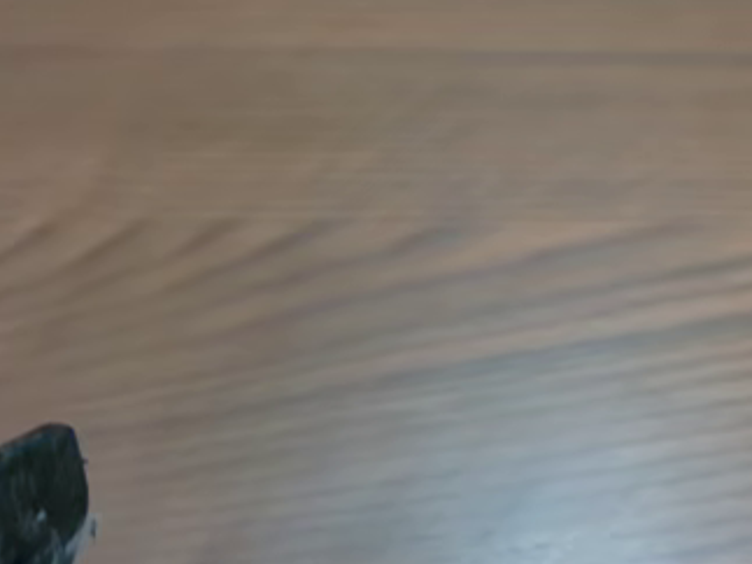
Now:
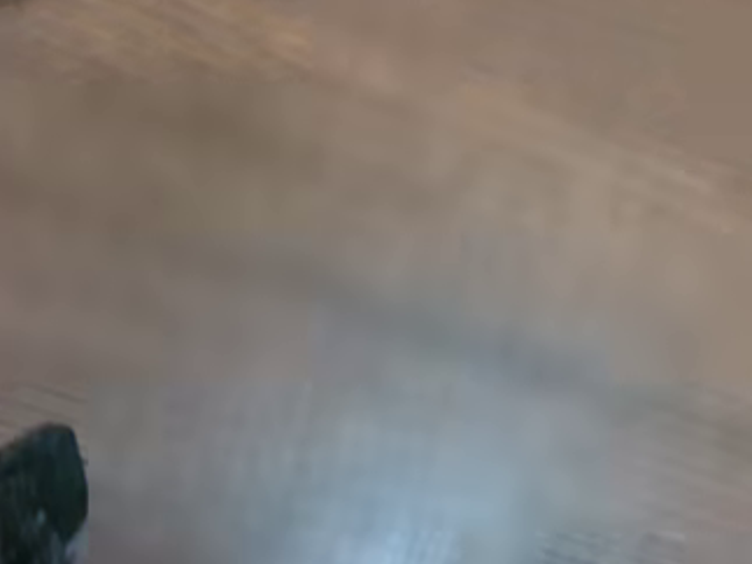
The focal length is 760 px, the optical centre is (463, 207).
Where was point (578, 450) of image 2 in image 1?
out of view
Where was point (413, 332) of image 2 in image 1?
out of view
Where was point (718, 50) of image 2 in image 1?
[410, 405]
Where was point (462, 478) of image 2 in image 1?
out of view
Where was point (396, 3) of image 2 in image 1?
hidden
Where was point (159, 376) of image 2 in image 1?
out of view
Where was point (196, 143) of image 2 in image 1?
out of view
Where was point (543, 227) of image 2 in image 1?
out of view
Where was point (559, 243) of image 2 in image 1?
out of view
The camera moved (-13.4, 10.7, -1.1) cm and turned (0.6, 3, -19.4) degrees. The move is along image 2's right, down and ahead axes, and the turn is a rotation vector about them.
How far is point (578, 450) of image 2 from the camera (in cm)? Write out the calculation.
Match in image 1: out of view, so can't triangulate
Estimated depth ≈ 16.2 cm
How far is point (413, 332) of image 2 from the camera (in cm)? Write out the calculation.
Match in image 1: out of view, so can't triangulate
Estimated depth ≈ 16.5 cm
